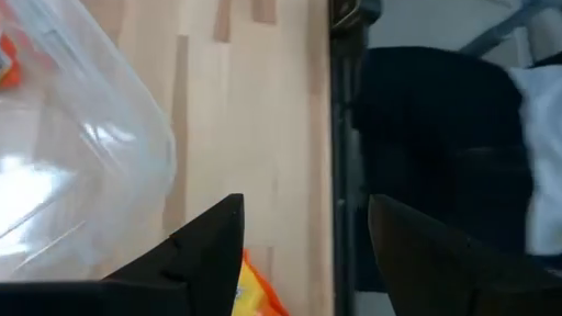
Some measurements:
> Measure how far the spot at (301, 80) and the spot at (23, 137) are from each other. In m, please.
About 0.241 metres apart.
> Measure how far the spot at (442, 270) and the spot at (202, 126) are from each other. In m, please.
About 0.268 metres apart.
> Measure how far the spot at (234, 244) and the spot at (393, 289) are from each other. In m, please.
About 0.042 metres apart.
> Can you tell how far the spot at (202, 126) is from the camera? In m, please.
Roughly 0.312 metres.
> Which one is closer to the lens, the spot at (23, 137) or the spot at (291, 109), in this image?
Looks like the spot at (23, 137).
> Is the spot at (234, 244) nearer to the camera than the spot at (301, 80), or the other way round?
It's the spot at (234, 244).
